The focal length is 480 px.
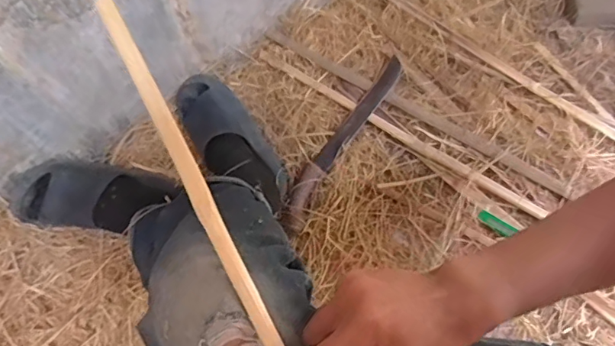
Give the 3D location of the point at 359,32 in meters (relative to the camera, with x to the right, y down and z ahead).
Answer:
(0.113, -0.304, 1.024)

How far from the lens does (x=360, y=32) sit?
1025 mm

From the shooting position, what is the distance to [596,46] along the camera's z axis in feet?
3.262

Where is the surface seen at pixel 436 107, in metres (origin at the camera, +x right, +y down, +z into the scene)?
(0.258, -0.131, 0.942)

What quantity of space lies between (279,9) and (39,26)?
484 mm

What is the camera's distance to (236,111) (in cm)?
88.0

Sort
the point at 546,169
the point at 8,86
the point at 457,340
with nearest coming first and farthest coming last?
the point at 457,340, the point at 8,86, the point at 546,169

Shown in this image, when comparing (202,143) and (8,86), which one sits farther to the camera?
(202,143)

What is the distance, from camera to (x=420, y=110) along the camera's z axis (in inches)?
37.08

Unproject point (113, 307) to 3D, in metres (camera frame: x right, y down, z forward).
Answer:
(-0.333, 0.230, 0.870)

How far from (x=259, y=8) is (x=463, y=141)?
0.501 metres

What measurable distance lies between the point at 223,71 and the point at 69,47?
1.034ft

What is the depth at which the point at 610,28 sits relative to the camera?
3.264ft

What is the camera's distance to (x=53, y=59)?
773mm

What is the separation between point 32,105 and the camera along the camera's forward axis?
79.8 cm

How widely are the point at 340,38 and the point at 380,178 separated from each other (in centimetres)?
32.7

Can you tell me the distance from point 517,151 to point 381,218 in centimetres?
28.2

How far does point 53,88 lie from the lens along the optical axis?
2.627 feet

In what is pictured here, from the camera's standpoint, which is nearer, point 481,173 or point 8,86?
point 8,86

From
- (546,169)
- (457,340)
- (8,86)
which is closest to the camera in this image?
(457,340)

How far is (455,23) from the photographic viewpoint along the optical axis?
3.362ft

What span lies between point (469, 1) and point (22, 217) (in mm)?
995
